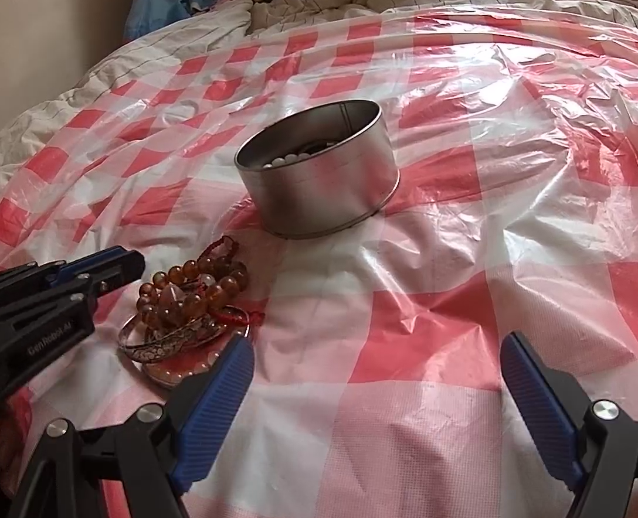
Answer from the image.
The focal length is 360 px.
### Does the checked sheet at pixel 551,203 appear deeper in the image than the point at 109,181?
No

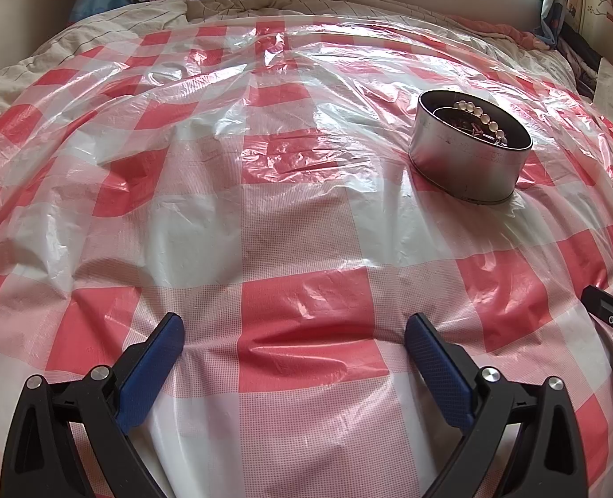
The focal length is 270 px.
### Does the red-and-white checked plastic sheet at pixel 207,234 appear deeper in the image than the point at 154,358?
Yes

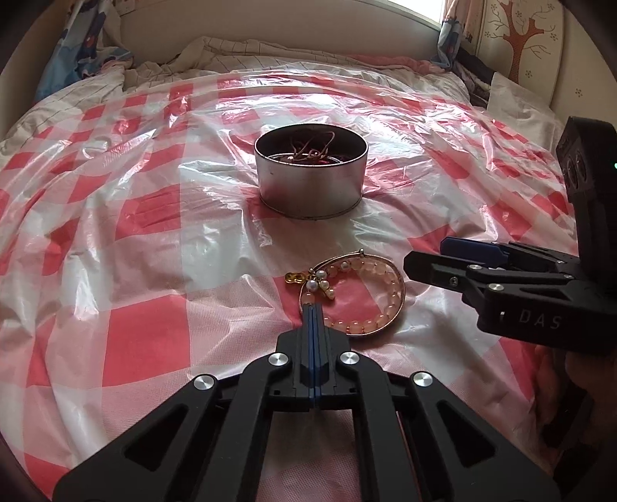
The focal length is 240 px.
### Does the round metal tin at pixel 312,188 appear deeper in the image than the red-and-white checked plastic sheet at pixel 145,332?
Yes

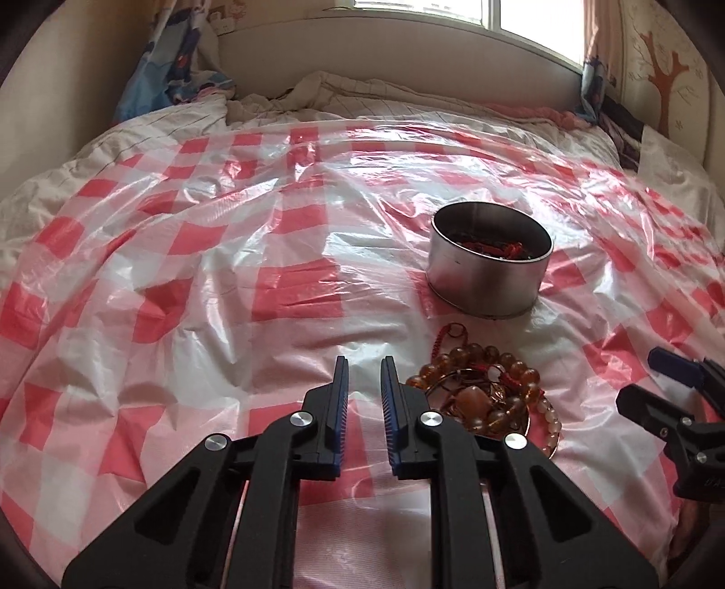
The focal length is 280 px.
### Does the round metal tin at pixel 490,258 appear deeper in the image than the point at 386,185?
No

